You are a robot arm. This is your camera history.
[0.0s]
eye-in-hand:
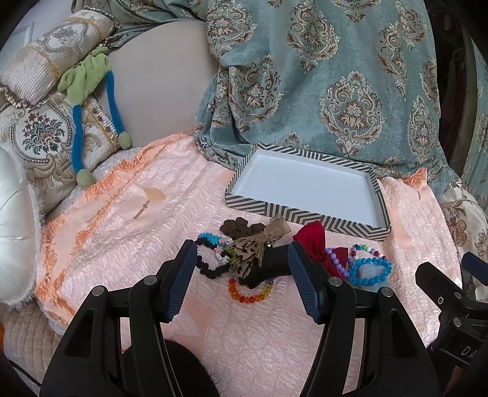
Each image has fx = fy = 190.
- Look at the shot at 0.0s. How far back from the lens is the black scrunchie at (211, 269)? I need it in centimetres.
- around 25.8 centimetres
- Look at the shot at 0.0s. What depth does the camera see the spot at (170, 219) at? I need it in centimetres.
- around 30.5 centimetres
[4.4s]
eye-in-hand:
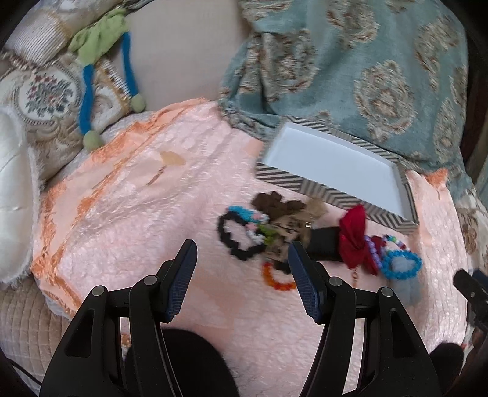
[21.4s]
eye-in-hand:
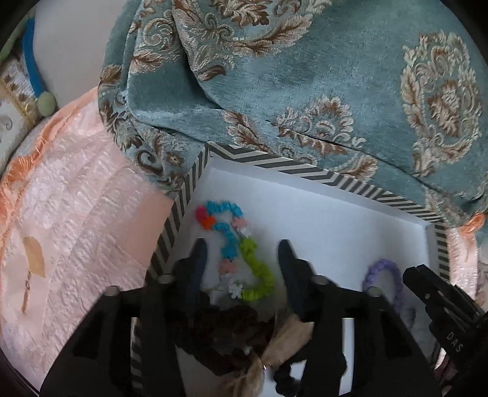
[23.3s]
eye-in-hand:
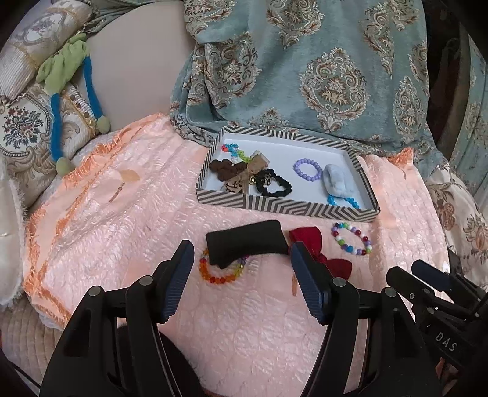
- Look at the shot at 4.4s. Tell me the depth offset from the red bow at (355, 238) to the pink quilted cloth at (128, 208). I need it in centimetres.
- around 5.6 centimetres
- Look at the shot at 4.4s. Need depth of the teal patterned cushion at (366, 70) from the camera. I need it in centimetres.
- around 33.7 centimetres
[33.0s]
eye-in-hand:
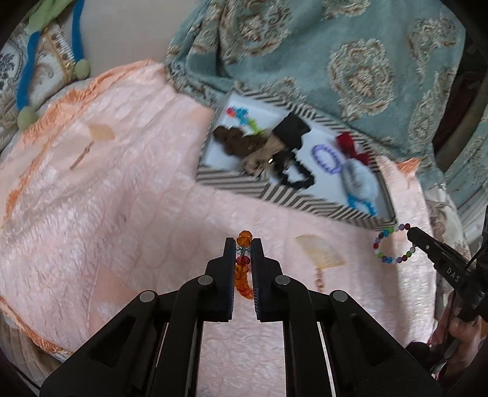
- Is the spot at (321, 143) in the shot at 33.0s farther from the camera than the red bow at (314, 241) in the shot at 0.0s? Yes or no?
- yes
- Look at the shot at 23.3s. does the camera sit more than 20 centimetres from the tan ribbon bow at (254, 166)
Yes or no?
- yes
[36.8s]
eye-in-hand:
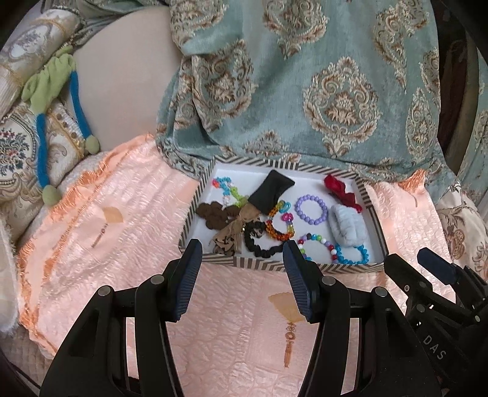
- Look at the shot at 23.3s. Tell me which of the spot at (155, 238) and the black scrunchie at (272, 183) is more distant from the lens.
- the black scrunchie at (272, 183)
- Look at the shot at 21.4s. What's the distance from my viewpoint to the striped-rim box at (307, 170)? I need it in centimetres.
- around 15.8 centimetres
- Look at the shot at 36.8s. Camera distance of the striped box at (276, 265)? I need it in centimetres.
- around 23.6 centimetres
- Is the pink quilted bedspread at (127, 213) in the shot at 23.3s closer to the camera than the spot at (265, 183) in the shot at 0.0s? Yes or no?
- yes
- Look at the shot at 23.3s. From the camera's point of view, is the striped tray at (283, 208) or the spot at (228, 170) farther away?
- the spot at (228, 170)
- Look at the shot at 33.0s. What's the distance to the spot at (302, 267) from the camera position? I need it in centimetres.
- around 19.7 centimetres
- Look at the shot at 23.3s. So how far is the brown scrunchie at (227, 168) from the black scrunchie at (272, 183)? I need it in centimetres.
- around 9.1 centimetres
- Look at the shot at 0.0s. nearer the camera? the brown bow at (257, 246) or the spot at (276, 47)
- the brown bow at (257, 246)
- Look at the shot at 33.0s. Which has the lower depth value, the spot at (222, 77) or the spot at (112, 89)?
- the spot at (112, 89)
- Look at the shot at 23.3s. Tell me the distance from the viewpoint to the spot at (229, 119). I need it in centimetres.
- around 49.9 centimetres
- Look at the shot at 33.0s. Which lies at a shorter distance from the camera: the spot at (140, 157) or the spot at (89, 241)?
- the spot at (89, 241)
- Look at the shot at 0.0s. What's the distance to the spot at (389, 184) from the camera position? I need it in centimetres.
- around 40.5 centimetres
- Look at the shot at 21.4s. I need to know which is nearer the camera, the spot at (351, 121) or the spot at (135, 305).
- the spot at (135, 305)
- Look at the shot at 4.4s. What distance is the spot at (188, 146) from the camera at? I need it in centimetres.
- around 38.9 centimetres
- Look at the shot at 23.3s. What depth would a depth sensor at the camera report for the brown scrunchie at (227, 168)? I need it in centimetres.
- around 35.3 centimetres
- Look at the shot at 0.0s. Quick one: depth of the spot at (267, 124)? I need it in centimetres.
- around 51.1 centimetres
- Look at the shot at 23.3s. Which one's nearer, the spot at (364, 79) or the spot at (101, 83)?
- the spot at (364, 79)
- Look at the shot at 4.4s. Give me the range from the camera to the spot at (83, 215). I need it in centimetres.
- around 24.4 centimetres
